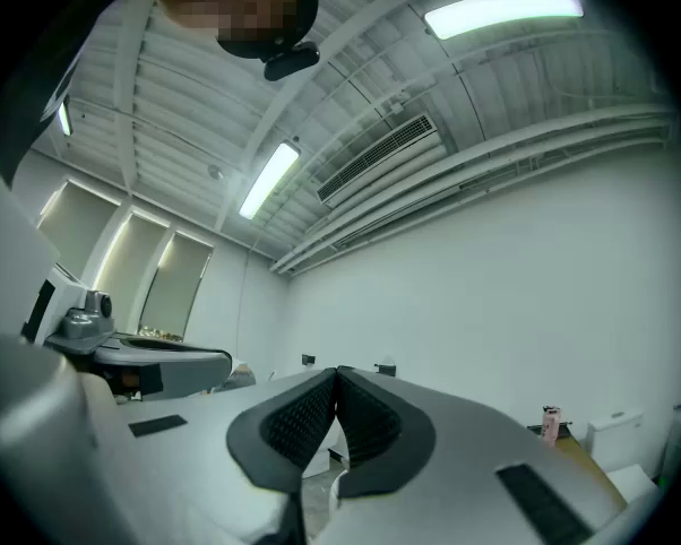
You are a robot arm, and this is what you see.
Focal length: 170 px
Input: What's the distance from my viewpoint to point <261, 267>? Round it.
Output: 11 feet.
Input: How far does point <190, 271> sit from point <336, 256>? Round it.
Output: 8 feet.
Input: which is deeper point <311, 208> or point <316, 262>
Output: Point <316, 262>.
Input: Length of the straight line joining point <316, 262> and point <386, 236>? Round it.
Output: 4 feet.
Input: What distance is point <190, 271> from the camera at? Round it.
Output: 7 feet.
